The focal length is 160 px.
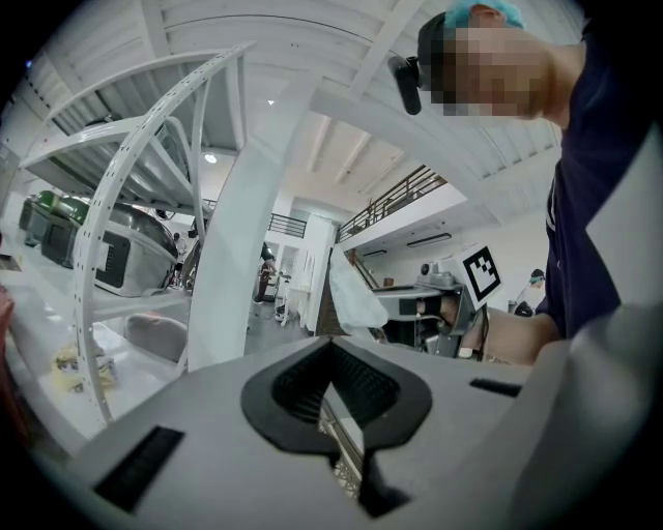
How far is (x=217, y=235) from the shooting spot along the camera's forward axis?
0.542 metres

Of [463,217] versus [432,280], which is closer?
[432,280]

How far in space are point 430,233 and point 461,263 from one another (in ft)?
11.343

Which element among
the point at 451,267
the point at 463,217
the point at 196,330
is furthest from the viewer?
the point at 463,217

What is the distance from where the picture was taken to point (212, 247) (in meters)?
0.534

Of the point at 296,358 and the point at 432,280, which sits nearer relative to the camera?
the point at 296,358

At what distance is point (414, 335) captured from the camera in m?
0.176

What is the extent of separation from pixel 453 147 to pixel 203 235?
208.7cm

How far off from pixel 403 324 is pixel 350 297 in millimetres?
92

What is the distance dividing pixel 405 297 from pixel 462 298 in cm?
6.4

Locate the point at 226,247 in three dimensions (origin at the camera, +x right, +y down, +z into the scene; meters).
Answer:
(-0.431, -0.065, 0.564)

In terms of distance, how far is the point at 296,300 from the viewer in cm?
355.8

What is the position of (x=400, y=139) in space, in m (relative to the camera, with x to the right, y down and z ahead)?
(0.646, -1.188, 1.183)

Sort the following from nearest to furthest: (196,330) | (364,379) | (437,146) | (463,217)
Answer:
(364,379) < (196,330) < (437,146) < (463,217)

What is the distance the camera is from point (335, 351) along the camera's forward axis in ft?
0.319

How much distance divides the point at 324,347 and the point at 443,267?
0.176 m

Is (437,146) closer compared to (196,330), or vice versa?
(196,330)

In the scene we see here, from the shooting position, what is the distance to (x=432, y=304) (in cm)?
16.0

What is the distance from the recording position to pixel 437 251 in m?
3.044

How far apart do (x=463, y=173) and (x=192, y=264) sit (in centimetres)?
250.7

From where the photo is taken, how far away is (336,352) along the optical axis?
0.096 m

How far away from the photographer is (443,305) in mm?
156

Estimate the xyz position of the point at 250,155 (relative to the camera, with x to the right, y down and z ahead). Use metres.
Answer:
(-0.386, -0.510, 0.600)
